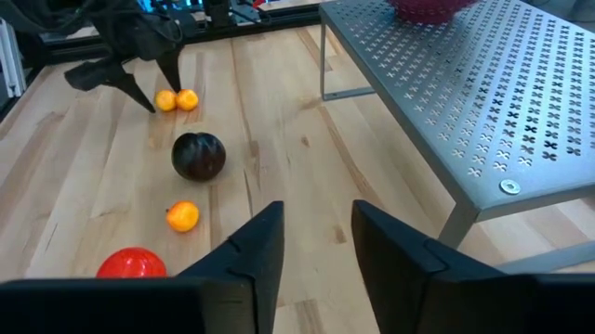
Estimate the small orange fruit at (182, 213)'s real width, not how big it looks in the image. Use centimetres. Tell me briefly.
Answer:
I'd say 3.0cm.
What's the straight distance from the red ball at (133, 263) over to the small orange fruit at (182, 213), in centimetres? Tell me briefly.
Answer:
I'd say 6.8cm.
